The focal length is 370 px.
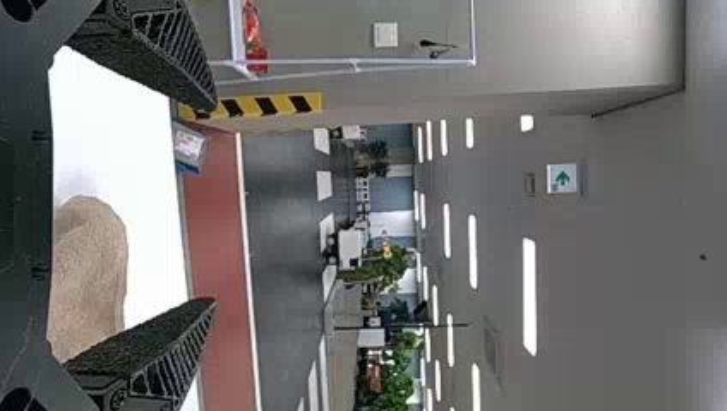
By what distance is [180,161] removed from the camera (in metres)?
1.915

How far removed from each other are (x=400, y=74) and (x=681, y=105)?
4.879ft

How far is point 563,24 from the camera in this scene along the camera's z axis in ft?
6.253

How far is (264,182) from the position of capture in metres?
3.654

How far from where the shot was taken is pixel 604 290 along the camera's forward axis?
2.693 meters

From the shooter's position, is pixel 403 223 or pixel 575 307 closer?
pixel 575 307

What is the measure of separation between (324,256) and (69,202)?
681.1 cm

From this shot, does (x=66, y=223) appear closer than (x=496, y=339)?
Yes

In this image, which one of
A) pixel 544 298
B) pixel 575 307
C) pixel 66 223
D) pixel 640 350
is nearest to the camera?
pixel 66 223

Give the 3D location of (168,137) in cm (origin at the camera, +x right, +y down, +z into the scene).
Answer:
(-26.6, -9.1, 50.5)

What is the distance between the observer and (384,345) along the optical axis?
11.290 m

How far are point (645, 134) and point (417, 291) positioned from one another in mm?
9436

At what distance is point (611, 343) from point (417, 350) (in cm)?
980.1

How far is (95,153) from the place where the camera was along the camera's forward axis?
14.69 inches

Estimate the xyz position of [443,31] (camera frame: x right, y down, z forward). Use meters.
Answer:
(0.417, -0.906, 1.940)

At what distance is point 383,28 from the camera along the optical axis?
194.1 cm

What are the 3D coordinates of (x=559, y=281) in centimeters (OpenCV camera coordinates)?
(178.9, 71.1, 336.9)

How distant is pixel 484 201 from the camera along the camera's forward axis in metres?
5.633

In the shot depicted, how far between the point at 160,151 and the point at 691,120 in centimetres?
241.4

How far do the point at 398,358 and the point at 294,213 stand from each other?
26.149 ft

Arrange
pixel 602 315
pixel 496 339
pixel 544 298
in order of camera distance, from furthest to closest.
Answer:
pixel 496 339 > pixel 544 298 > pixel 602 315

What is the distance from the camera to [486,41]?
192.8 centimetres

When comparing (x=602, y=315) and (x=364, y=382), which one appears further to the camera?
(x=364, y=382)
